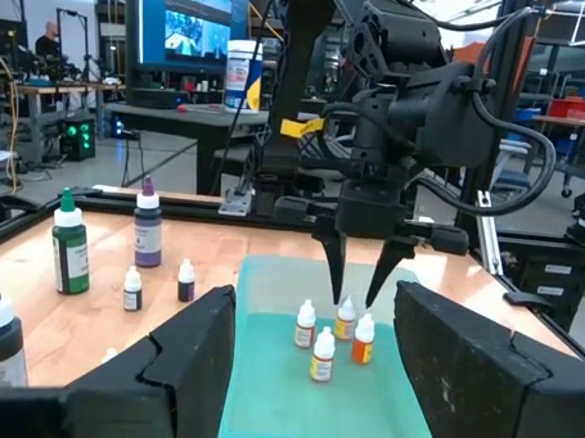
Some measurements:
Input: am i right that the surface at (478, 225) is further from camera than the surface at (217, 44)
(A) No
(B) Yes
Output: A
Input: distance from camera to the surface at (385, 325)?
(A) 19.5 inches
(B) 10.8 inches
Output: A
Input: distance the surface at (23, 312) and the surface at (7, 126)
(A) 346.5 inches
(B) 170.4 inches
(C) 1433.4 inches
(D) 704.8 inches
Output: B
Input: Find how much deeper the surface at (44, 84) is than the surface at (44, 262) in this image.
(A) 523.2 inches
(B) 118.8 inches
(C) 249.3 inches
(D) 56.6 inches
Output: B
